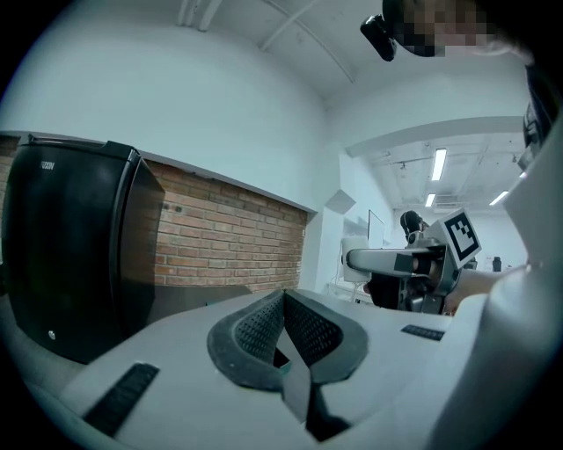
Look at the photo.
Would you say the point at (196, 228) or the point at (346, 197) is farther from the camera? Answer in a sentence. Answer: The farther one is the point at (346, 197).
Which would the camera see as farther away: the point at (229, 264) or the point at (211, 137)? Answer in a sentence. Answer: The point at (229, 264) sits farther back.
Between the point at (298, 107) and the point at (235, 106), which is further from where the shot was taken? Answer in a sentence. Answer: The point at (298, 107) sits farther back.
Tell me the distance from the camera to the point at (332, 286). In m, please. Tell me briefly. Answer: Roughly 1.177 metres.
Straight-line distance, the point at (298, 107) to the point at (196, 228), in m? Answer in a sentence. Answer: I get 1.458 metres.
